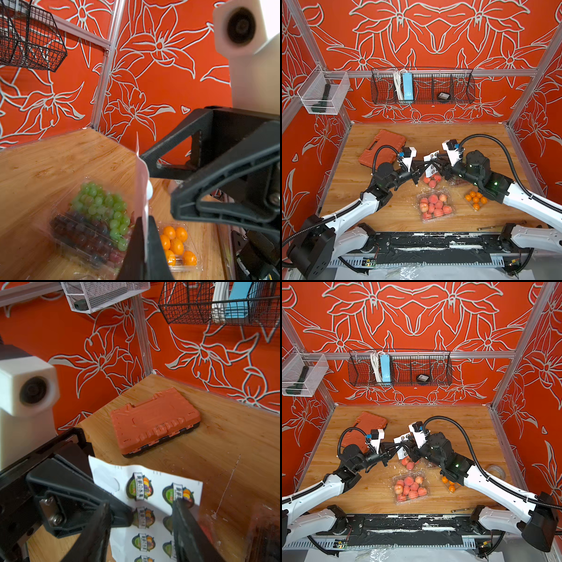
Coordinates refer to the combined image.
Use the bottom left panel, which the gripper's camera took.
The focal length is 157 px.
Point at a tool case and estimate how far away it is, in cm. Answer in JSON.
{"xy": [153, 422], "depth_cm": 49.5}
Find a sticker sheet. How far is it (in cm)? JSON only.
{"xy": [122, 539], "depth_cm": 12.0}
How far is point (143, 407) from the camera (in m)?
0.560
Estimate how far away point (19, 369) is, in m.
0.105
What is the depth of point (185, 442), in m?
0.487
